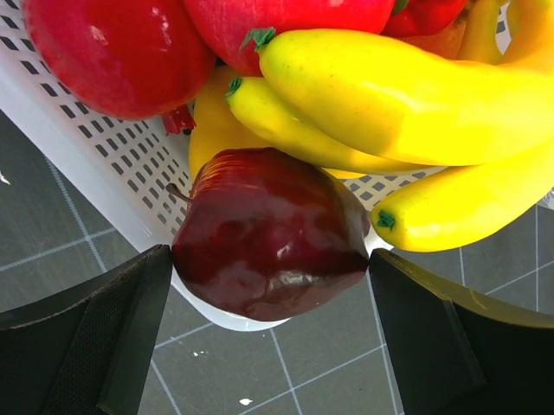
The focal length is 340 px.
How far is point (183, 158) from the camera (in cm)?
23.8
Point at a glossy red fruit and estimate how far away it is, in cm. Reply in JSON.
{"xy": [268, 244], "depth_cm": 11.5}
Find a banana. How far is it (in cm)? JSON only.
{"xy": [254, 104], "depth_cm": 11.7}
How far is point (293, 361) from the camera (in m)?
0.329
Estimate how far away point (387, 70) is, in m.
0.093
